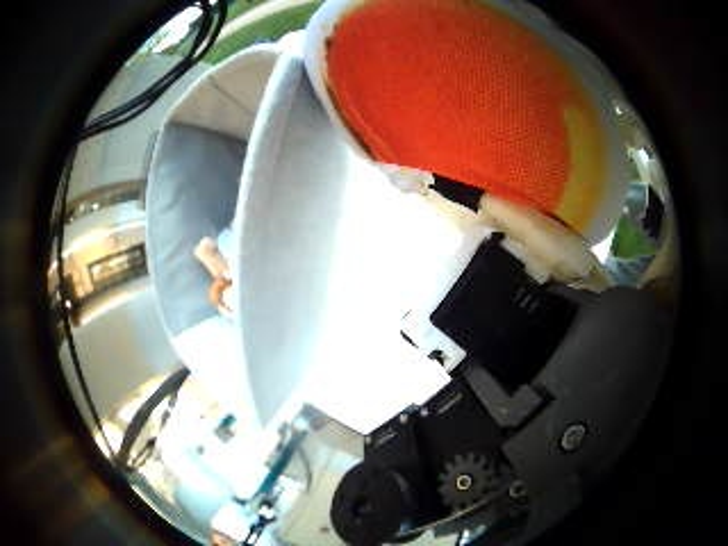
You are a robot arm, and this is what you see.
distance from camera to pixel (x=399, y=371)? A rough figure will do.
24cm

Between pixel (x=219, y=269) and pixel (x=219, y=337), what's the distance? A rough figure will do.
14cm

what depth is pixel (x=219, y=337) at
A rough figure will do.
24cm

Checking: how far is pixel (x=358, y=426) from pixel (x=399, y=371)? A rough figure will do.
24cm

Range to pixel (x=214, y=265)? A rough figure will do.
19cm

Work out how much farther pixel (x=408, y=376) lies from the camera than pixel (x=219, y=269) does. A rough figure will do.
4cm

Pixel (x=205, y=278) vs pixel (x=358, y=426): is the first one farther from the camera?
No

